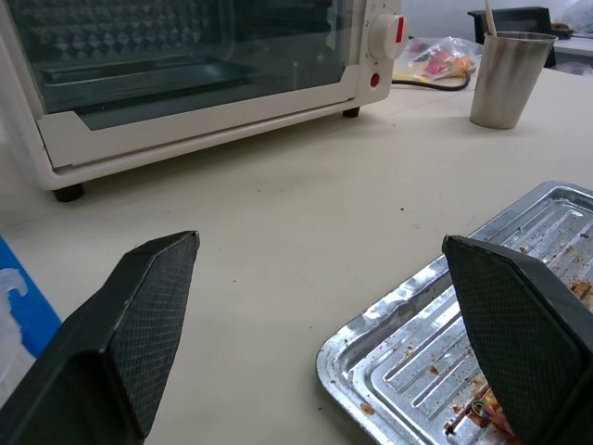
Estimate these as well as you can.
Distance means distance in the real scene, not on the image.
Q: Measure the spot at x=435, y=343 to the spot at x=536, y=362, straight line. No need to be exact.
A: 105 mm
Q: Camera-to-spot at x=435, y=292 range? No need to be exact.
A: 186 mm
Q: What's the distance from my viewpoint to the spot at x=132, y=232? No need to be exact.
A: 241 mm
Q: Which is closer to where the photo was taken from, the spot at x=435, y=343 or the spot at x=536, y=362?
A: The spot at x=536, y=362
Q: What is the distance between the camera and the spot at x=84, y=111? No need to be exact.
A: 223 mm
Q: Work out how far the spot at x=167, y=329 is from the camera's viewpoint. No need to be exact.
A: 77 mm
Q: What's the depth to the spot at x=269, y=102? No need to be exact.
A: 305 mm
